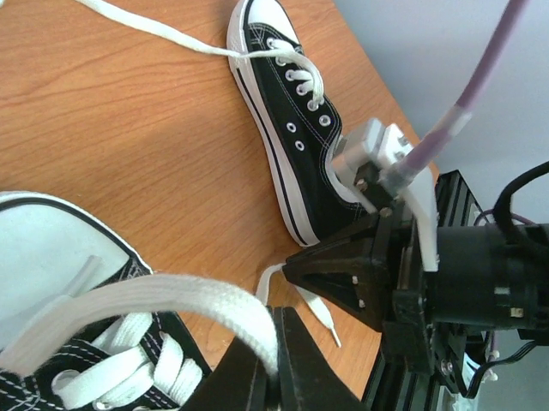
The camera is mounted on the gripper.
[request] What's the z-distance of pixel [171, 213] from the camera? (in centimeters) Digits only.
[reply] 22.1
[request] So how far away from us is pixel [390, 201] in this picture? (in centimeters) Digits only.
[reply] 16.7
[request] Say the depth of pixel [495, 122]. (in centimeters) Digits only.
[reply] 56.5
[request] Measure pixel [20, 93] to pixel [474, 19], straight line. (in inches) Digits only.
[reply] 23.8
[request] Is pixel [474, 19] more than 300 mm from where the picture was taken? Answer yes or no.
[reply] Yes.
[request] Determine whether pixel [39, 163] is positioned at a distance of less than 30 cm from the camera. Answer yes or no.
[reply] Yes.
